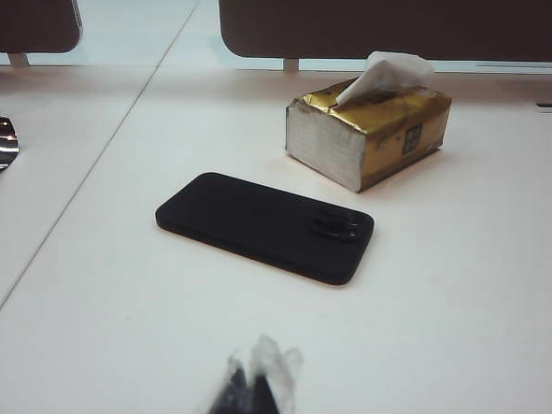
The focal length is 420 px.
hand lateral shift for the box @ <359, 142>: 0.065 m right
the phone @ <304, 235> left/right of gripper: right
sensor-to-phone @ <304, 235> distance: 0.312 m
